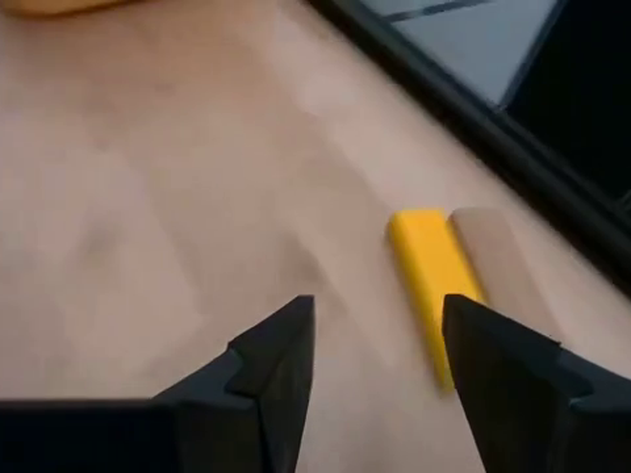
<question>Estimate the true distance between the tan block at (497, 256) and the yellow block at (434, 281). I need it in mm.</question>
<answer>33 millimeters.</answer>
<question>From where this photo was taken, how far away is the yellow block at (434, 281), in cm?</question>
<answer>16.5 centimeters.</answer>
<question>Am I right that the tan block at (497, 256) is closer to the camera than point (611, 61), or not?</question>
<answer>Yes.</answer>
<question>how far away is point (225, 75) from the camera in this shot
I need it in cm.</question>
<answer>25.5 centimeters.</answer>
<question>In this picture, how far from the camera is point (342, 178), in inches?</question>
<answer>8.4 inches.</answer>
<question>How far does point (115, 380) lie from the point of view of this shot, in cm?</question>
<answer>14.8 centimeters.</answer>
